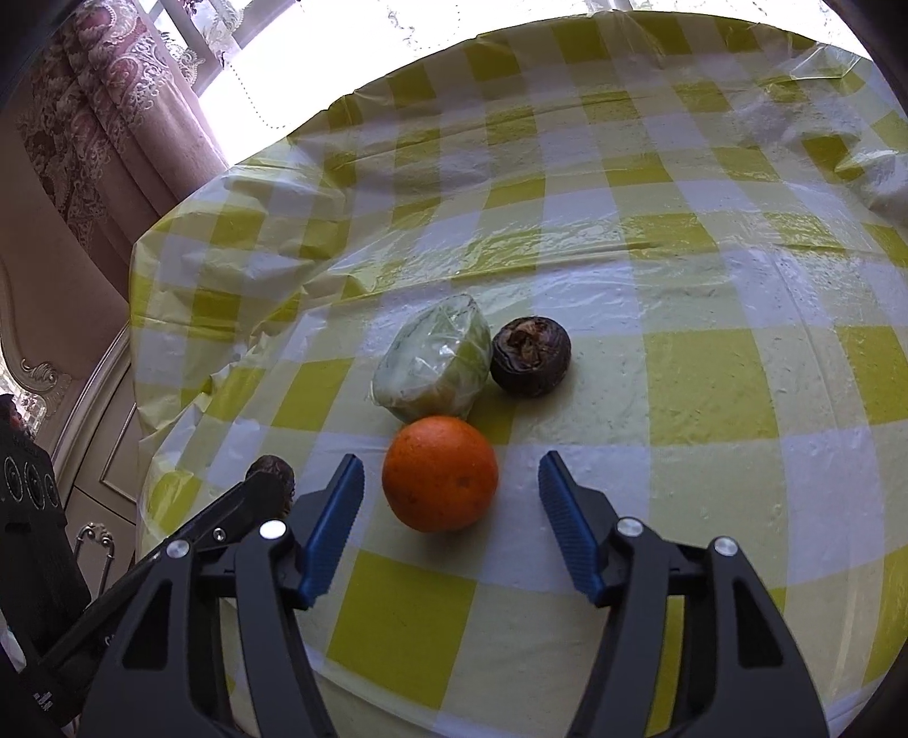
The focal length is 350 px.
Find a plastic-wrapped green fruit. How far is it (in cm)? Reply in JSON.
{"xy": [433, 370], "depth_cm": 12.6}
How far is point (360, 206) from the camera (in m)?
0.374
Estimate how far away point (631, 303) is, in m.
0.155
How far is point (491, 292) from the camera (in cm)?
20.3
